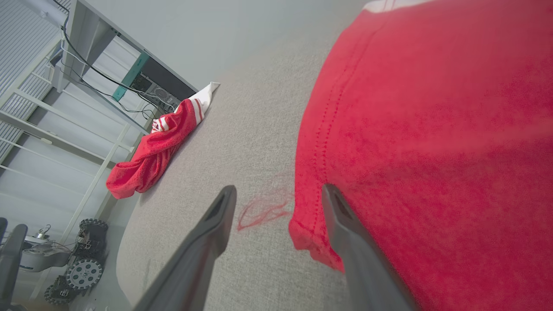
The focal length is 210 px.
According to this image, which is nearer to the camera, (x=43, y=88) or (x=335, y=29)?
(x=335, y=29)

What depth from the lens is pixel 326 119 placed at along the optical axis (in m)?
0.097

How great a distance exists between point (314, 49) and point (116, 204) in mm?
2179

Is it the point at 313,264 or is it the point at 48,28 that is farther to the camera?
the point at 48,28

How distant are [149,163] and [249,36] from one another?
1.628ft

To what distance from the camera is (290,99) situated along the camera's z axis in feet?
0.734

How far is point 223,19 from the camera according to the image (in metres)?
0.622

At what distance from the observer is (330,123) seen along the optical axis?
97mm

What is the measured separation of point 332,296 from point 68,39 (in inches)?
48.17

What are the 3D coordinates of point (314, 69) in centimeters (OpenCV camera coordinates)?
(4.2, -9.1, 22.6)

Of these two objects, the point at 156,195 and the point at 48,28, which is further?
the point at 48,28

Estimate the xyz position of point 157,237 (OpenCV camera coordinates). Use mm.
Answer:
(-153, 107, 275)

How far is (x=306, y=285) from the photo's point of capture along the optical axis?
12.3 cm

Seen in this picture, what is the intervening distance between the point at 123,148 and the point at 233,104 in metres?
2.188

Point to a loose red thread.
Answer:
[259,211]

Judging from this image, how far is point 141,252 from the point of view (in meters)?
0.291

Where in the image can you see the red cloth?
(431, 151)

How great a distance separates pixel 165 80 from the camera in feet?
4.783

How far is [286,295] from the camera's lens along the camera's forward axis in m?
0.129
